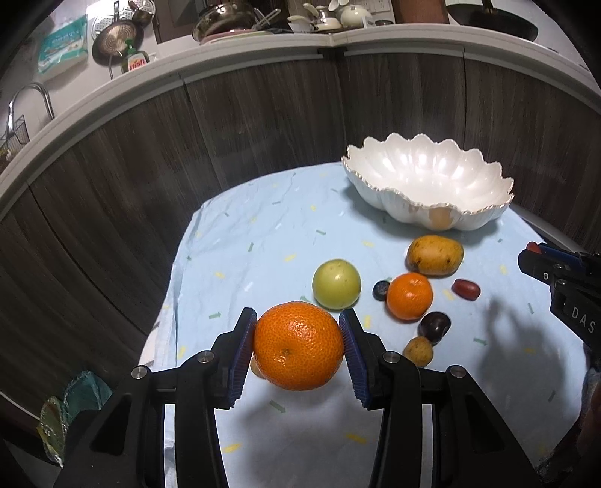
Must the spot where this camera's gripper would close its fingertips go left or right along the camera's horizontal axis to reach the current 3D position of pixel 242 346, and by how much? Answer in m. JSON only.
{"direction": "left", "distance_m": 0.022}

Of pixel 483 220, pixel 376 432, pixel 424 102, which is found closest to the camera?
pixel 376 432

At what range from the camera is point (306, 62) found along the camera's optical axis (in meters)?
0.462

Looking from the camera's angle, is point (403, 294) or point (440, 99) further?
point (440, 99)

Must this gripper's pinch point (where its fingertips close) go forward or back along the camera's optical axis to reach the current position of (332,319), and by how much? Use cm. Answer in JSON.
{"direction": "back", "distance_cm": 2.3}

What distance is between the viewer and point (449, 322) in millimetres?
166

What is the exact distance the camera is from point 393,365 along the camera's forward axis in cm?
6.9

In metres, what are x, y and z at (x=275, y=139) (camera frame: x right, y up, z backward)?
(-0.058, 0.295, -0.539)

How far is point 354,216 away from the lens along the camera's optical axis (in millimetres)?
330

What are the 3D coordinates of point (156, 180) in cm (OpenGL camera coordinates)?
(-30.0, 15.7, -40.5)

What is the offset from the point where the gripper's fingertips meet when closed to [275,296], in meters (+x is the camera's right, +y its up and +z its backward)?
(-0.025, -0.010, -0.118)

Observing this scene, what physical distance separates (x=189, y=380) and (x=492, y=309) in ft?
0.873

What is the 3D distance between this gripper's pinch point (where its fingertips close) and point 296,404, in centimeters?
9.3

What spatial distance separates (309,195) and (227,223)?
0.149 meters

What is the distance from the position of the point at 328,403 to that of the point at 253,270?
0.590 feet

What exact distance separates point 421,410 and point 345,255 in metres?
0.233

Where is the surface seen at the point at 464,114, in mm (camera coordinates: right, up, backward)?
(372, 314, -341)

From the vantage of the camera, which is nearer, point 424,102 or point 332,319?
point 332,319

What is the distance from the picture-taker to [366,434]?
13.1 centimetres

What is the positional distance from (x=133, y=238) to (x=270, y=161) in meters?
0.387

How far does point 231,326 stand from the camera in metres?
0.227

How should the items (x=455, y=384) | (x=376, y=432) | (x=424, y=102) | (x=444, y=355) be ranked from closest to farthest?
(x=455, y=384), (x=376, y=432), (x=444, y=355), (x=424, y=102)

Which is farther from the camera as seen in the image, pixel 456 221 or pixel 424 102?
pixel 424 102

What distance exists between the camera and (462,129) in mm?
371

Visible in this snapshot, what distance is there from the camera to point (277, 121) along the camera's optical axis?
1.693 feet

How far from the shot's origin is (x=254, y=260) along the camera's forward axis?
29.6 cm

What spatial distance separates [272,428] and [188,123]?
1.721 feet
